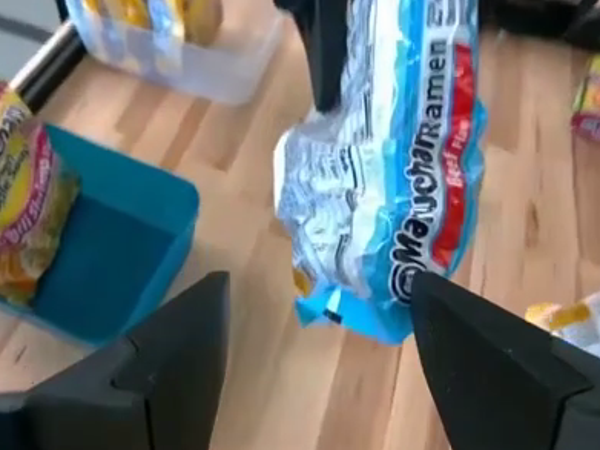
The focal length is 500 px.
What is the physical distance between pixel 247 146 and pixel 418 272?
0.363 m

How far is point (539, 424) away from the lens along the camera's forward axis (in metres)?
0.066

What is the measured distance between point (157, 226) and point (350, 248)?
0.304m

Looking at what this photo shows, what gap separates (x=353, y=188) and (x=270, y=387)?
253 millimetres

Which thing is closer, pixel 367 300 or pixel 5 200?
pixel 367 300

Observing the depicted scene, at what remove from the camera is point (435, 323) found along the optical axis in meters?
0.095

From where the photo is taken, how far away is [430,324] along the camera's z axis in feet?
0.319

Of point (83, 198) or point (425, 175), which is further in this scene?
point (83, 198)

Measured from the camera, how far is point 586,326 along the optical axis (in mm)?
365

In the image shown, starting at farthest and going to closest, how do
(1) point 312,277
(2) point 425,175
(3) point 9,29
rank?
(3) point 9,29, (1) point 312,277, (2) point 425,175

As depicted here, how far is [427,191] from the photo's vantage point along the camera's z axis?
113 millimetres

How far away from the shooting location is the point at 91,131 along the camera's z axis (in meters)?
0.438

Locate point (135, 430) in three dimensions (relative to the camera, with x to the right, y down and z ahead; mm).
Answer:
(-18, 22, 53)

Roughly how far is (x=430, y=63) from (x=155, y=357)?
0.098 metres

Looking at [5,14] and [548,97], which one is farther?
[5,14]

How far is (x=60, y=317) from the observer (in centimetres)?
34.7

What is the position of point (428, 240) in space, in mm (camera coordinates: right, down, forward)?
(28, 3, 111)

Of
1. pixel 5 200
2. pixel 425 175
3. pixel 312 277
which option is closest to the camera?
pixel 425 175

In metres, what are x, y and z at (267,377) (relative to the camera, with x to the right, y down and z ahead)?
(-0.023, 0.106, 0.350)

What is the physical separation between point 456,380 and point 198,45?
43.9 centimetres

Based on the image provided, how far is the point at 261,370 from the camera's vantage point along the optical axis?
0.352 meters

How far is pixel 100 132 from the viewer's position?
43.8cm

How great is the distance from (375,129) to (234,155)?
1.086 feet
